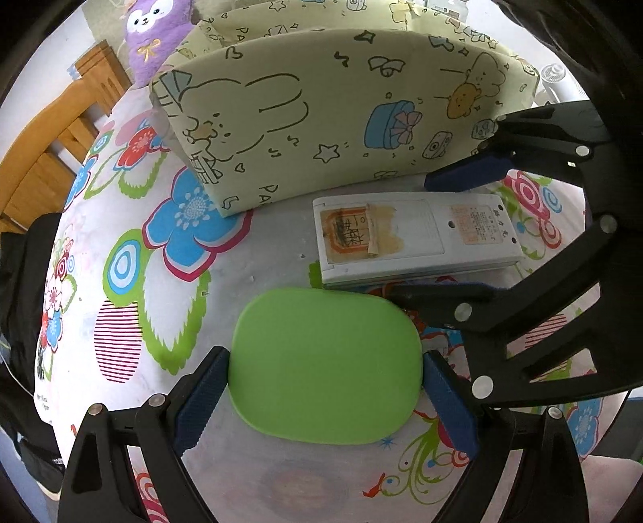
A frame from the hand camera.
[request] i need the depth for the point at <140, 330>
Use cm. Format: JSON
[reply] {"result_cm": 11.9}
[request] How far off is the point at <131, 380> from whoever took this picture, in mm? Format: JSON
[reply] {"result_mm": 110}
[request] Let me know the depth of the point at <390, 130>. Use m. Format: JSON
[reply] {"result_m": 0.102}
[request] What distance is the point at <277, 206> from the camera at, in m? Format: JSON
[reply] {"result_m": 0.139}
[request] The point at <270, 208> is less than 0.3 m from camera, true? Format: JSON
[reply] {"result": true}
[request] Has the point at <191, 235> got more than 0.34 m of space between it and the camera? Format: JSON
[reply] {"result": false}
